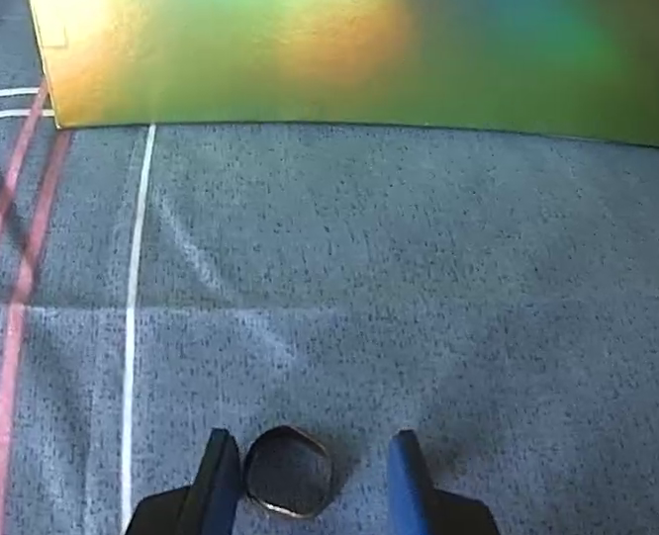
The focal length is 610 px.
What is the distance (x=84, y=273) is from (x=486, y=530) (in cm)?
12.0

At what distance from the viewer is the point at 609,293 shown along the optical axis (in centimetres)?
17.0

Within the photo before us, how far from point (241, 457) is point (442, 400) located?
49 mm

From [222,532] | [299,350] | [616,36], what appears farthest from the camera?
[616,36]

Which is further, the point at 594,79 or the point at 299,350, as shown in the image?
the point at 594,79

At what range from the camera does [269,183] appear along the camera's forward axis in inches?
7.21

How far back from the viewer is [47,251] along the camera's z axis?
15.8 centimetres

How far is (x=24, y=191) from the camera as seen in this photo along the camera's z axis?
6.77 inches

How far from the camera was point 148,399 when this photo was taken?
0.440 feet

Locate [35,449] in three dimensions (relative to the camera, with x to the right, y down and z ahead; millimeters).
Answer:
(-66, 41, 122)

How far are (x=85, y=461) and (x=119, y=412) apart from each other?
14 mm

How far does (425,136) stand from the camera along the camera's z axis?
20.5 centimetres

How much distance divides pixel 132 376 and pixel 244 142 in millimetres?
89

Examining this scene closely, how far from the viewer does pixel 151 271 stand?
158 millimetres

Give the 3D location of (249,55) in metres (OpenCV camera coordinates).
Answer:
(-0.024, -0.065, 0.177)

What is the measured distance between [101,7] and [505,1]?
0.120 metres

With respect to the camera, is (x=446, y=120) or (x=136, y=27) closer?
(x=136, y=27)

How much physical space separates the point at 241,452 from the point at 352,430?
2.6 cm

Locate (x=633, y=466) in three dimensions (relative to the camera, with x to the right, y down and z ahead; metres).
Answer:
(0.077, 0.049, 0.134)

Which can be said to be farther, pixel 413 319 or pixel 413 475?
pixel 413 319

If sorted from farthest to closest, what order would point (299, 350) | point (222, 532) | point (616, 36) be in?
point (616, 36)
point (299, 350)
point (222, 532)

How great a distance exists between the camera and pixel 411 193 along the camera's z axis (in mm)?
187

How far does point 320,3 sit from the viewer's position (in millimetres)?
165
